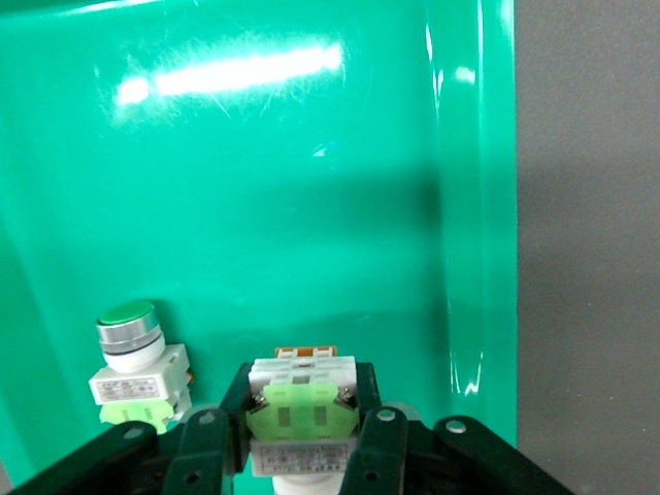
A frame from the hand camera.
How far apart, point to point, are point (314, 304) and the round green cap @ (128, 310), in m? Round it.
0.09

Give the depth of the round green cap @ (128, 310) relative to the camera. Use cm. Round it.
20

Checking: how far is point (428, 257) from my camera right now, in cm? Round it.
20

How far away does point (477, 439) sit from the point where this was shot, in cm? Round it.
10

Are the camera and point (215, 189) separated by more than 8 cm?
yes

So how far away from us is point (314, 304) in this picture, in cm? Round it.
21

